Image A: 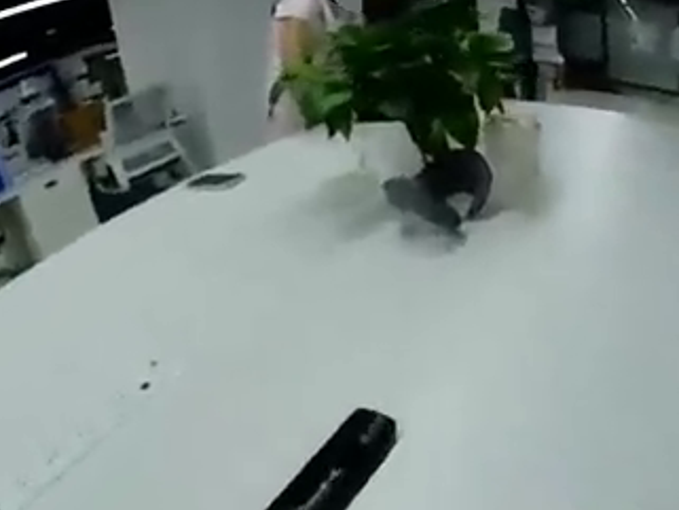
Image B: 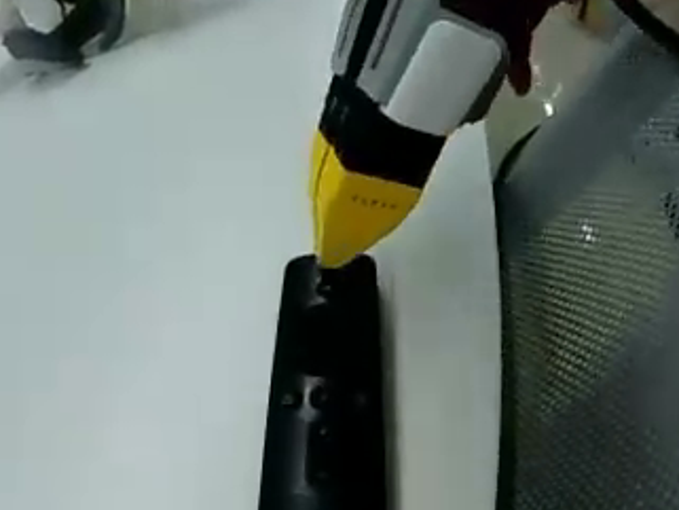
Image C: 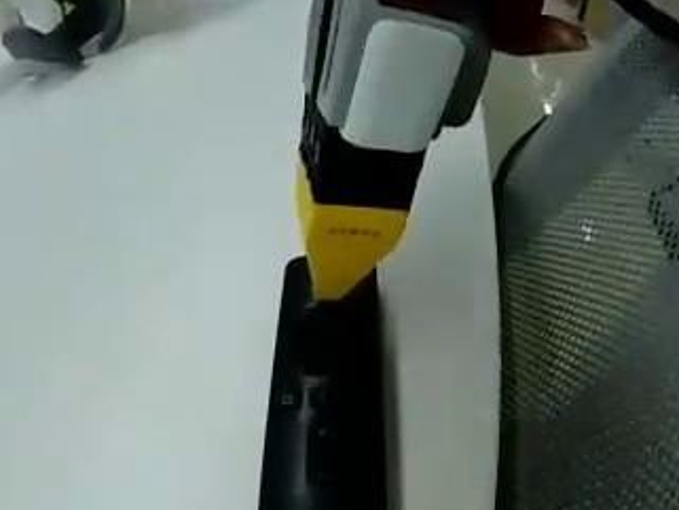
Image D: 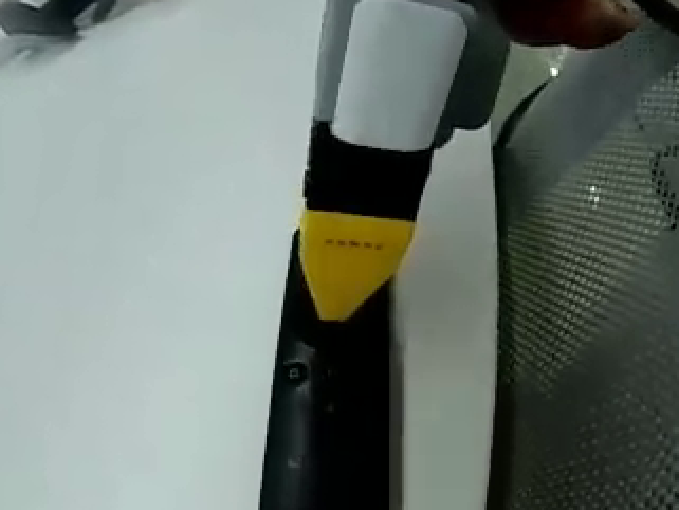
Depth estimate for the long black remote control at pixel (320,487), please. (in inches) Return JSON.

{"estimate_in": 4.7}

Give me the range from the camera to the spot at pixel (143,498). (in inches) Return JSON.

{"estimate_in": 4.8}

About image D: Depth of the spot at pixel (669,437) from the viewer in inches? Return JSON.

{"estimate_in": 3.8}

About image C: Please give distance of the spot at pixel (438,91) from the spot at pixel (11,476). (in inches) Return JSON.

{"estimate_in": 7.5}

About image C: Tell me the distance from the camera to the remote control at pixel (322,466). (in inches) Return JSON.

{"estimate_in": 4.7}

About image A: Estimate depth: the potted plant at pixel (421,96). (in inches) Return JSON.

{"estimate_in": 23.2}

